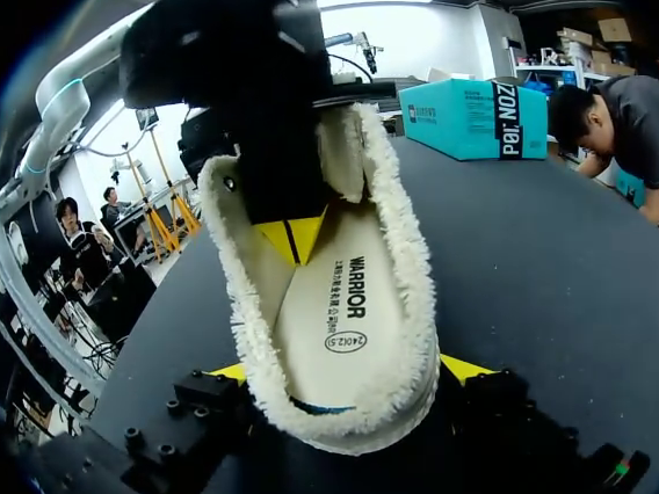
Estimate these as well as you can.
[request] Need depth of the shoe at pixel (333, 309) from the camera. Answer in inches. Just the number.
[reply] 4.1
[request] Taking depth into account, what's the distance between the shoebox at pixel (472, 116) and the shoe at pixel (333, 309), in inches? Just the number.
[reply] 15.9
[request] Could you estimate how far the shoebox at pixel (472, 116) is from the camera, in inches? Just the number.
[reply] 12.4
